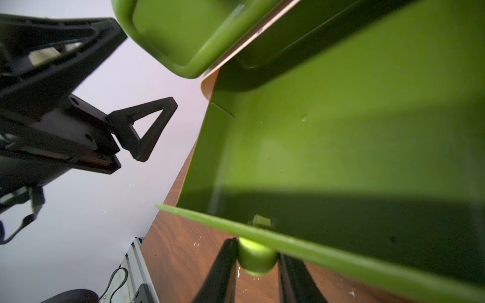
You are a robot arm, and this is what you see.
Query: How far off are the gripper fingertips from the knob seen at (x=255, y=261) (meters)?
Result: 0.014
